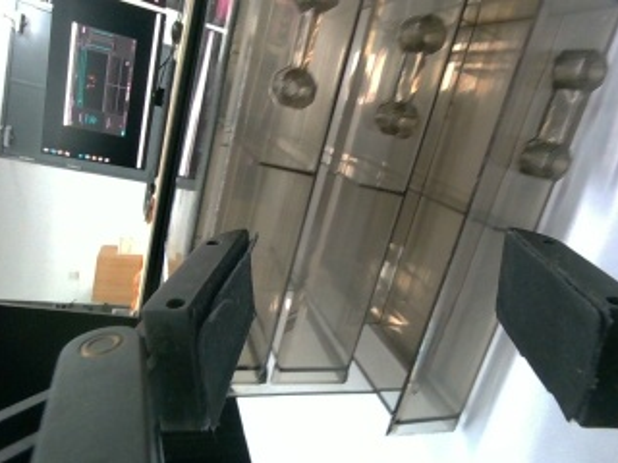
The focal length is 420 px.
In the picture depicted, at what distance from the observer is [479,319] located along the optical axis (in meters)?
0.152

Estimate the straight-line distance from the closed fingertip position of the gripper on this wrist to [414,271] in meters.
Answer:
0.053

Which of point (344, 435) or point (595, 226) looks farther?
point (344, 435)

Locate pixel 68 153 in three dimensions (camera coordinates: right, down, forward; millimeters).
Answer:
(-838, -274, 1518)

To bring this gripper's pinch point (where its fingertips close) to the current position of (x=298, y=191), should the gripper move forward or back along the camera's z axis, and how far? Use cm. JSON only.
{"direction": "forward", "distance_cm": 2.1}

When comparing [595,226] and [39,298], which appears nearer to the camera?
[595,226]

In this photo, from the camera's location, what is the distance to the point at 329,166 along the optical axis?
0.133 meters

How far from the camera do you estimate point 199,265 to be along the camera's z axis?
3.12 inches

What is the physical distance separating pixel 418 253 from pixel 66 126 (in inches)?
65.01

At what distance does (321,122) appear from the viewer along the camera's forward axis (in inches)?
5.00

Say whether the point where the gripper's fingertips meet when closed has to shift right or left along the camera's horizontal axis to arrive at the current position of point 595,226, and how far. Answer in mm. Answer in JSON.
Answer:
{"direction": "right", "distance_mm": 69}

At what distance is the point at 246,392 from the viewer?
0.500 feet

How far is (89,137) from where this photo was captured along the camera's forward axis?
4.989ft

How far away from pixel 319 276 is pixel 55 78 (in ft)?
5.511

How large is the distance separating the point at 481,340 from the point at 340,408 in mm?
118

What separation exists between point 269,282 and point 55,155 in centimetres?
164.6

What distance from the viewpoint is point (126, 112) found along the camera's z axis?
152.9 centimetres

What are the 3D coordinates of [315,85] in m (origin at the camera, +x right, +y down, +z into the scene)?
(0.002, -0.040, 0.116)

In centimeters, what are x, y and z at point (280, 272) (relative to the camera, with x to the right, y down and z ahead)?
(-0.9, 1.4, 14.3)

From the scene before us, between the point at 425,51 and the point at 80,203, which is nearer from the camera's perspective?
the point at 425,51

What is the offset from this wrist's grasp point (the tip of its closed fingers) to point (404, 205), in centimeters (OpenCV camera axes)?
(1.7, -1.7, 3.5)

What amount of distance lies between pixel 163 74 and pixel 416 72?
158.7 centimetres

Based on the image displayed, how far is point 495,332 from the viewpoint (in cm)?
14.8

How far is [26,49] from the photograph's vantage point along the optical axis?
312.1 cm

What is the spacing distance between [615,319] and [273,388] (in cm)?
11.9

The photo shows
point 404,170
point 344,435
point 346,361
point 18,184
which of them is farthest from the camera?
point 18,184

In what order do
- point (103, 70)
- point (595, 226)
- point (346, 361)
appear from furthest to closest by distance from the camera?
point (103, 70) → point (346, 361) → point (595, 226)
